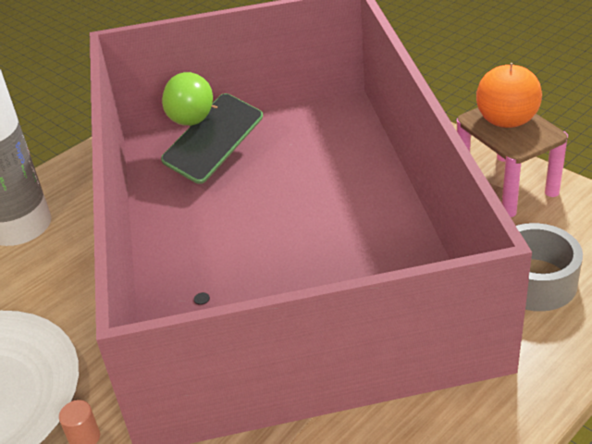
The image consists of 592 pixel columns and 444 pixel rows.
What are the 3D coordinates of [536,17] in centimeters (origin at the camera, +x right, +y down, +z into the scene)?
(81.8, -69.6, 292.9)

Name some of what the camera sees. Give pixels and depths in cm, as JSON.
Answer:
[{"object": "phone", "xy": [212, 139], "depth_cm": 119.0}]

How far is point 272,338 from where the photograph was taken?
2.608 ft

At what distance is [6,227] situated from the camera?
3.658 feet

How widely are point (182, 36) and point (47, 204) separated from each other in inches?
11.99

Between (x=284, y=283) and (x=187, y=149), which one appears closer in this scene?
(x=284, y=283)

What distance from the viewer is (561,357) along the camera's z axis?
91.1 cm

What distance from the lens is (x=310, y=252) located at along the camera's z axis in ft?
3.500

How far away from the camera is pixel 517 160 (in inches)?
40.66

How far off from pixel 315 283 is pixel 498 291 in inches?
10.54

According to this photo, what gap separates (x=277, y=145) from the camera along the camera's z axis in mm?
1251

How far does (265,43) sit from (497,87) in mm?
376

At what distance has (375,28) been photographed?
3.914 ft

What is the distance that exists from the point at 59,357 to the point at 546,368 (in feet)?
1.720

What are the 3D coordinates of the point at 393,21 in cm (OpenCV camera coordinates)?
(33.9, -69.5, 299.4)

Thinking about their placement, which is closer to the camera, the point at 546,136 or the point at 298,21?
the point at 546,136

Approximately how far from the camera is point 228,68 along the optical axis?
1277mm
